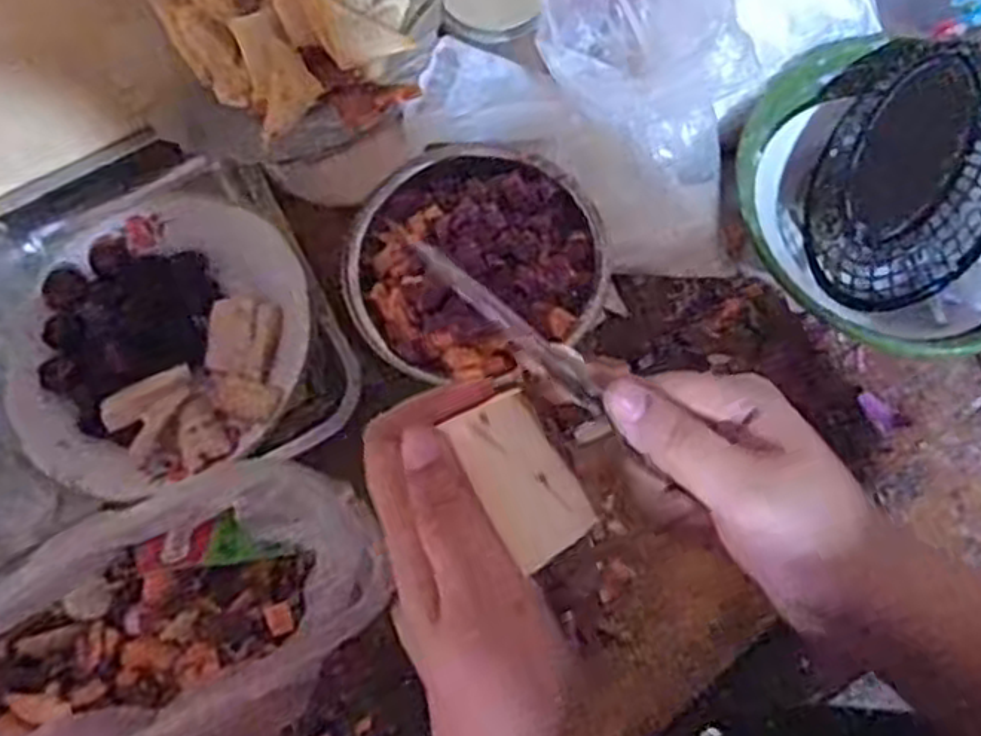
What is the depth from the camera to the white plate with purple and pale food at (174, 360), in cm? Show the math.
Opposite edges: (172, 195), (172, 482)
Real size across the view ~ 19.6 cm
Size in pixels = 482 - 195 = 287 px
Focal length ~ 970 px
Depth = focal length * real size / size in pixels = 970 * 19.6 / 287 = 66.2 cm
